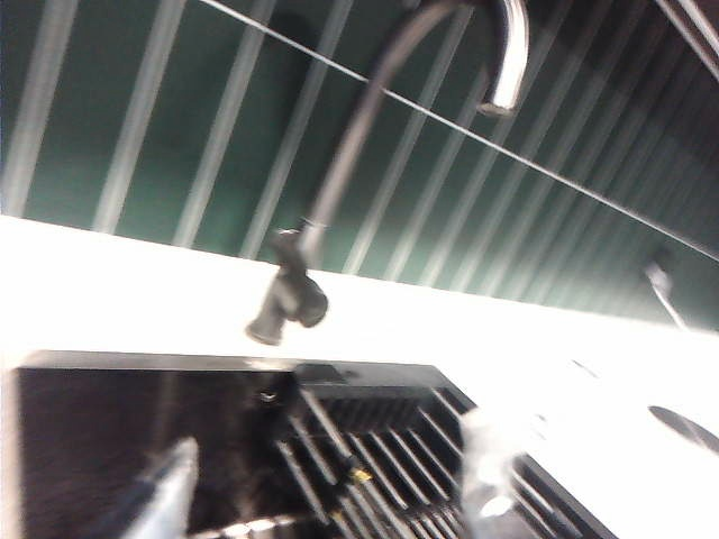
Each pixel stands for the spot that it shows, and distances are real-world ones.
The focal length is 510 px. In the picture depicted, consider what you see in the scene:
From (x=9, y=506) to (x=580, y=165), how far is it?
0.863m

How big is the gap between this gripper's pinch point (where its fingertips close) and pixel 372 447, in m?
0.514

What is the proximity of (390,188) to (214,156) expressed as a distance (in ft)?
0.770

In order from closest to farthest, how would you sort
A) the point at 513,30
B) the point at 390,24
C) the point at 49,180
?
the point at 513,30
the point at 49,180
the point at 390,24

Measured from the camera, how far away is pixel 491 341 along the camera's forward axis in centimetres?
89.3

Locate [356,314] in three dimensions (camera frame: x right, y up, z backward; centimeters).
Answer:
(-1.8, -6.3, -72.4)

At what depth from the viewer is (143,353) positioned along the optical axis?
0.439 metres

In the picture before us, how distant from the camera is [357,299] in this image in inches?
28.00

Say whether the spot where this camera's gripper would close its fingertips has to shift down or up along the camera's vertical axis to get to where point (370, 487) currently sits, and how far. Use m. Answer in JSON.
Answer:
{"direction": "down", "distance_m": 0.138}

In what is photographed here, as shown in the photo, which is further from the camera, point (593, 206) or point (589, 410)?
point (593, 206)

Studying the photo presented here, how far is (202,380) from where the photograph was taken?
45.7 centimetres

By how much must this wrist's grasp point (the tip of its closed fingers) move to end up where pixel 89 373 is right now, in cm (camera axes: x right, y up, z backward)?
(-20.6, -4.1, -29.9)

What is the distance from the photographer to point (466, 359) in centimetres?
76.6

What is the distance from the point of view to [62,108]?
0.436 m

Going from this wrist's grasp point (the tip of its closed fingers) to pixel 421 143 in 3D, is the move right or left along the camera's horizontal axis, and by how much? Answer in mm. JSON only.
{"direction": "right", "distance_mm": 77}

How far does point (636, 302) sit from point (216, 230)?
1.062 meters

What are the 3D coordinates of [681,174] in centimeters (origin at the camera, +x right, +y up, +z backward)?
(64.6, 19.9, -106.1)

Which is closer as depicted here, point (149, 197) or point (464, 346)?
point (149, 197)

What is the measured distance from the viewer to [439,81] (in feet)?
2.068

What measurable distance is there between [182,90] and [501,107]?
0.304 metres

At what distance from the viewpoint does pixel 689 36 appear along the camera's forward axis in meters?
0.819

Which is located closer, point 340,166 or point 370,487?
point 370,487

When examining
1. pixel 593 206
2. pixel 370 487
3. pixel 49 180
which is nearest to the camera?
pixel 370 487

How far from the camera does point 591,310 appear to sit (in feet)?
3.706

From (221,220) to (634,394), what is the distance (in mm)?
813

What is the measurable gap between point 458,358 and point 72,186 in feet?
1.755

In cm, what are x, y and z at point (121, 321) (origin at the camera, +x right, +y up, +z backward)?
(-23.0, -4.7, -47.7)
